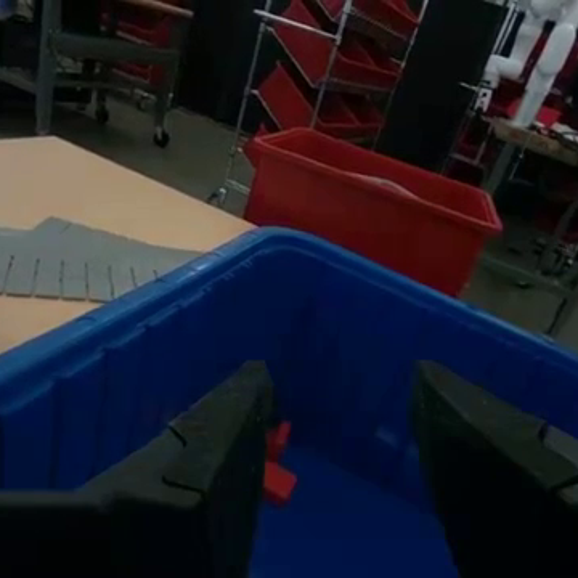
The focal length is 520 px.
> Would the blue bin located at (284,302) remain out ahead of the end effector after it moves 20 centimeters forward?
yes
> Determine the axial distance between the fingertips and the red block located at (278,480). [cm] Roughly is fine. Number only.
27
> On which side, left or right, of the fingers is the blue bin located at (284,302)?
left
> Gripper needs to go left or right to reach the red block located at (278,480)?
left
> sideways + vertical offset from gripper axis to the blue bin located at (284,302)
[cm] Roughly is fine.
left by 2 and down by 11
